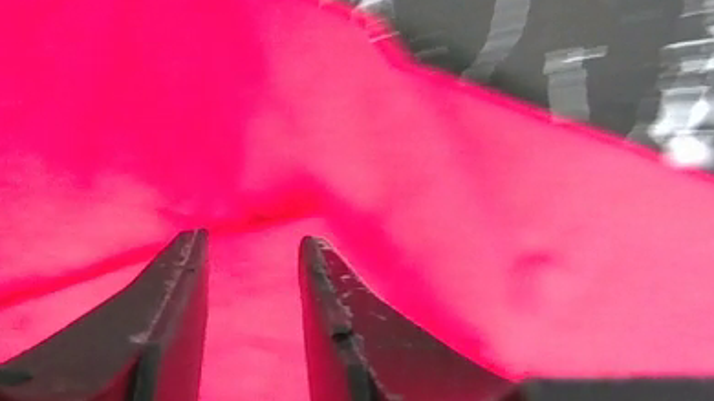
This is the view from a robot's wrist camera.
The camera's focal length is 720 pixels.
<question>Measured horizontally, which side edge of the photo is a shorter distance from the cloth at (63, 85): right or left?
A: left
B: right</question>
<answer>A</answer>
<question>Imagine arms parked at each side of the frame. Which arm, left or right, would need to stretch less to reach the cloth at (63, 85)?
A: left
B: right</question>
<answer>A</answer>
